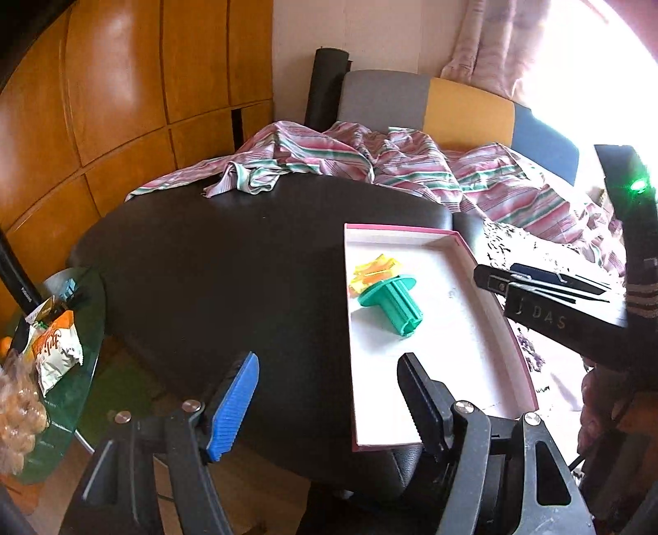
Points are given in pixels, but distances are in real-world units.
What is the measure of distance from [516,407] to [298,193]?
54.5 centimetres

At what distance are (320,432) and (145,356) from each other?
0.729 ft

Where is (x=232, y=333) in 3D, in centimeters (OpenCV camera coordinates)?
(-10.8, 5.3, 27.3)

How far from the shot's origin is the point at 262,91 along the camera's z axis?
1.080 m

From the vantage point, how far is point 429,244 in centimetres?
38.5

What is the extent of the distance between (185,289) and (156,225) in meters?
0.254

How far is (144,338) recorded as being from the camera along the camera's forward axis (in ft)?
0.846

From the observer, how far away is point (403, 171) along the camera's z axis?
667mm

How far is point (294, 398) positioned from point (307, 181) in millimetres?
510

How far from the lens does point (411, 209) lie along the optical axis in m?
0.496

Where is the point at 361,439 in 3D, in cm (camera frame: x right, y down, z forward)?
(3.0, 13.2, 19.1)

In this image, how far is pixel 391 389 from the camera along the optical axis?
0.739 ft

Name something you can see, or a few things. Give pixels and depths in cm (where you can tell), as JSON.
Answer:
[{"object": "green glass side table", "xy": [72, 391]}, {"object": "dark round table", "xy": [214, 264], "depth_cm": 35.8}]

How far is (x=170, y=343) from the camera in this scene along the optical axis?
25.8 cm

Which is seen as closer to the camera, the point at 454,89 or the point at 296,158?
the point at 296,158

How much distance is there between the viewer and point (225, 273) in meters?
0.344

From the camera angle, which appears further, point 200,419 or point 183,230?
point 183,230

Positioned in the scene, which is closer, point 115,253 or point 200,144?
point 115,253
